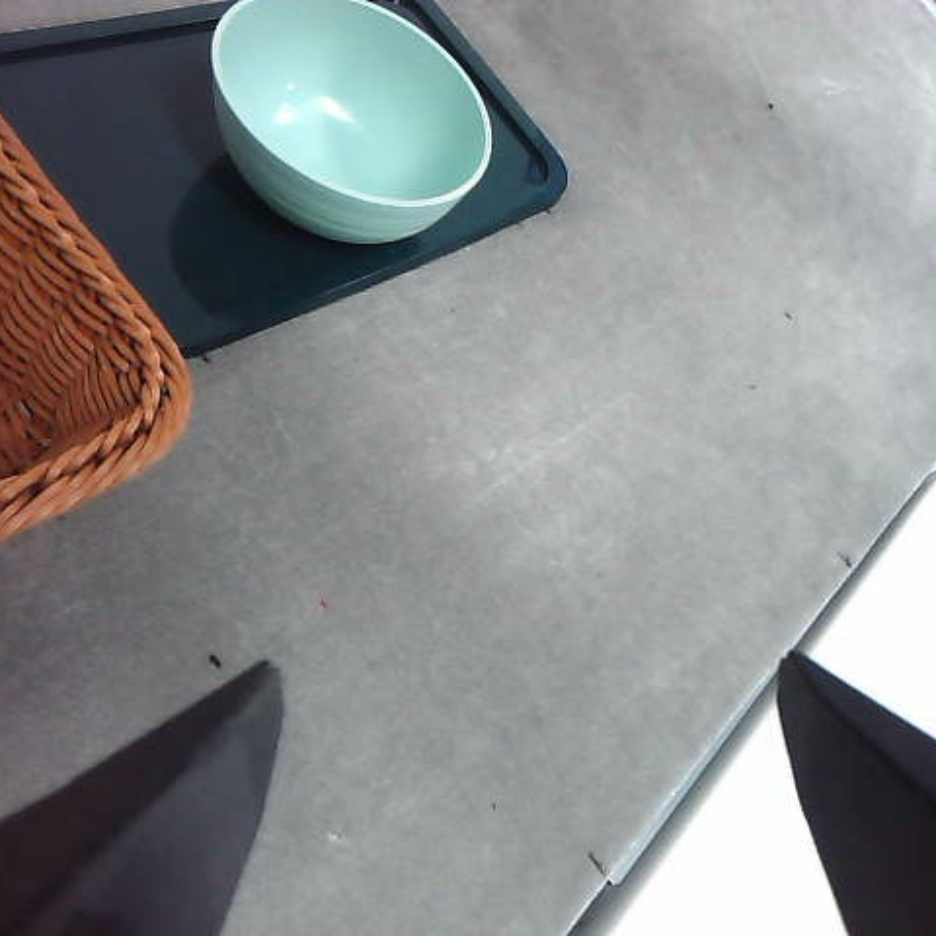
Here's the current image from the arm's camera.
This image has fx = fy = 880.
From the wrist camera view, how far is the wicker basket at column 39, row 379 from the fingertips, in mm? Estimated at 252 mm.
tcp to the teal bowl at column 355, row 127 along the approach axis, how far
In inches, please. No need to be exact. About 14 in.
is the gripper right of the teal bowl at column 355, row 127 Yes
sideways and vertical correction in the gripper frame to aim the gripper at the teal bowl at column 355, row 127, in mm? Move the gripper 88 mm left and 75 mm up.
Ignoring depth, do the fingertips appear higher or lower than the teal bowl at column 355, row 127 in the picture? In the picture, the fingertips appear lower than the teal bowl at column 355, row 127.
